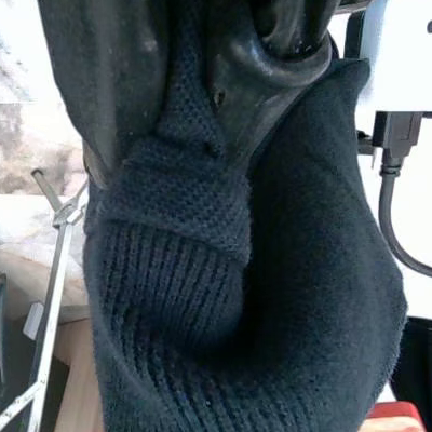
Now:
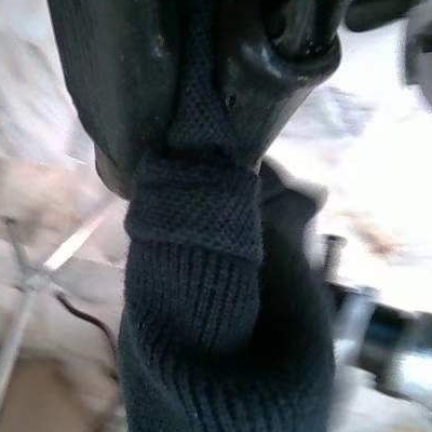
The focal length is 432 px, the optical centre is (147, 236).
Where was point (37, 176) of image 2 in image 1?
[53, 116]
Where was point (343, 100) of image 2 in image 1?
out of view
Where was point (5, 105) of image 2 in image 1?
[4, 42]
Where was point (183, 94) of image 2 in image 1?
on the gripper
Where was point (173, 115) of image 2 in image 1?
on the gripper
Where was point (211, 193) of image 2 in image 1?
on the gripper
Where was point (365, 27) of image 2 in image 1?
out of view
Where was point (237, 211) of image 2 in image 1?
on the gripper
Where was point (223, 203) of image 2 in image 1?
on the gripper
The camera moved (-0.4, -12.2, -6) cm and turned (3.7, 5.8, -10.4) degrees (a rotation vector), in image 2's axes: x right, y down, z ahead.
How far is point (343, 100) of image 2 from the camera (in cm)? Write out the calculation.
Same point in image 1: out of view, so can't triangulate
Depth: about 86.6 cm
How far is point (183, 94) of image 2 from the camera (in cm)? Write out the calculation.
Same point in image 1: it moves with the camera, so can't triangulate
Depth: about 5.9 cm
